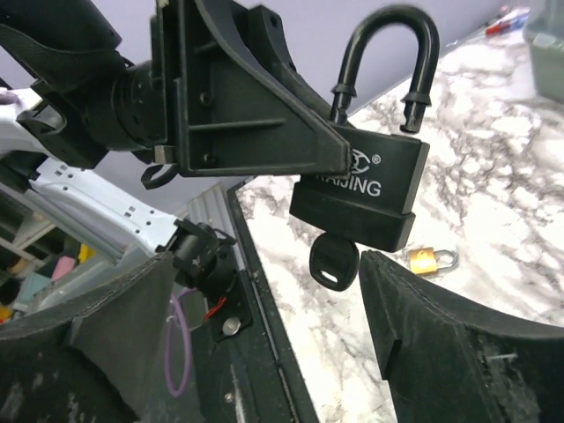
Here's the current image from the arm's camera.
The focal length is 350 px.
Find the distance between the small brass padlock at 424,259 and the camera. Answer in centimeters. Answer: Relative to the camera, the small brass padlock at 424,259 sits at a depth of 44.8 cm.
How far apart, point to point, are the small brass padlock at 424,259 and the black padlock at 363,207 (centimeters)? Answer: A straight line from the small brass padlock at 424,259 to the black padlock at 363,207 would be 34.0 cm long.
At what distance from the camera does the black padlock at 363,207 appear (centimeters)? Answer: Measured from the camera, the black padlock at 363,207 is 14.7 cm away.
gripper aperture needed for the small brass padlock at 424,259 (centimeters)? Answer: The real-world width of the small brass padlock at 424,259 is close to 3.1 cm.
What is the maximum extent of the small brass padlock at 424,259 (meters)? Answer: In the real world, the longest dimension of the small brass padlock at 424,259 is about 0.058 m.
